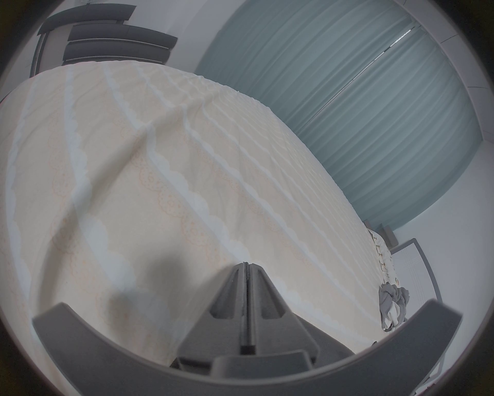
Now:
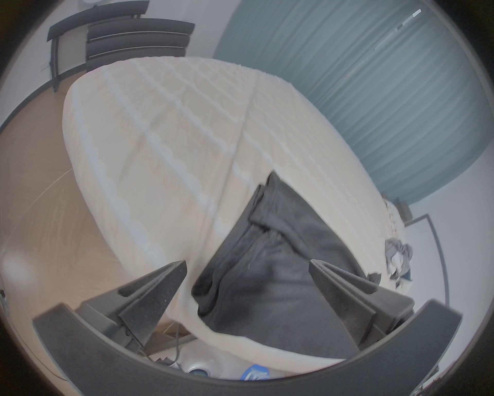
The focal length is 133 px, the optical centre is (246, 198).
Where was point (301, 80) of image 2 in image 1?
[280, 104]
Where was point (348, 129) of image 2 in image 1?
[329, 157]
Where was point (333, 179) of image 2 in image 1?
[327, 256]
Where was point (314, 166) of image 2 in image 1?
[297, 257]
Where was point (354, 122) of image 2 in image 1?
[336, 149]
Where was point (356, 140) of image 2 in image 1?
[338, 168]
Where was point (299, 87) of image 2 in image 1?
[278, 112]
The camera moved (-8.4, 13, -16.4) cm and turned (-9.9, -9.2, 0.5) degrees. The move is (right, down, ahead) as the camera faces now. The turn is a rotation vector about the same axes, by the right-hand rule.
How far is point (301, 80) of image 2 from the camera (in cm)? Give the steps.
In image 1: (280, 104)
Lens distortion: too large to triangulate
Depth ~ 108.4 cm
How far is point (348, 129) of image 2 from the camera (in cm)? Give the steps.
In image 1: (329, 157)
Lens distortion: too large to triangulate
Depth ~ 112.5 cm
